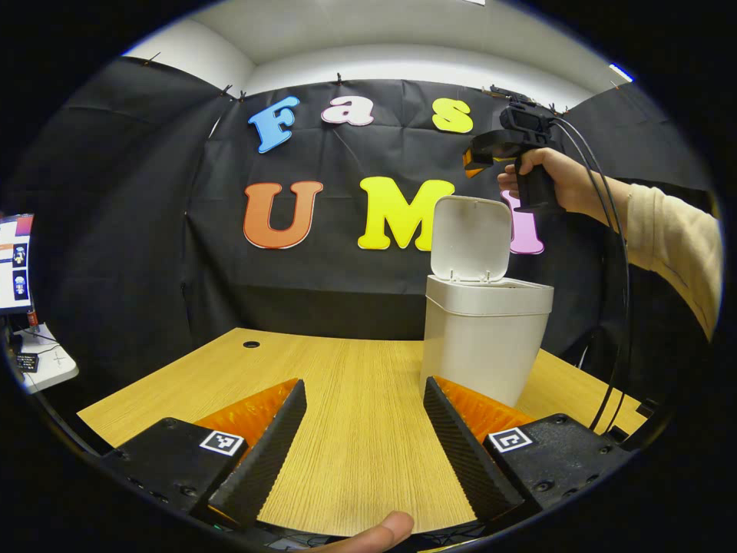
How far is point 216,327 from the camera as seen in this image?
0.837 m

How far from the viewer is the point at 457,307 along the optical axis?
0.342m

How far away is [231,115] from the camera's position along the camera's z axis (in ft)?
2.782

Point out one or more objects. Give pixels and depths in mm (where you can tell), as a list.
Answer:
- wooden table (347, 461): 268 mm
- sleeve (677, 246)
- small white stand (44, 361)
- white bin (485, 338): 332 mm
- monitor (13, 261)

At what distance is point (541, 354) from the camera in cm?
65.2

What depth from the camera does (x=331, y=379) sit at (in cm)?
53.1

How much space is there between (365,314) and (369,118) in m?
0.975

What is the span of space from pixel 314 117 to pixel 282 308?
3.197 feet

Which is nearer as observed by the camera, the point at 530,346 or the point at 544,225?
the point at 530,346

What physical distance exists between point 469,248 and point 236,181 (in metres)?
0.929

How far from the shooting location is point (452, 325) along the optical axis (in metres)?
0.345

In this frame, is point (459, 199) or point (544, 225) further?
point (544, 225)

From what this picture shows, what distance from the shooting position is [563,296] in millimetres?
774

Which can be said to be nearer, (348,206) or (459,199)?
(459,199)

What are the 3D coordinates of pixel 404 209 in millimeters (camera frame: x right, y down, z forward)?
(137, -293, 904)

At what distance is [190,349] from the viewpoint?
2.681 feet

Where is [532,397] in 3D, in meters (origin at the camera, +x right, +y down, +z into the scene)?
(0.384, 0.316, 0.411)

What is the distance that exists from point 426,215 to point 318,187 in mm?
438
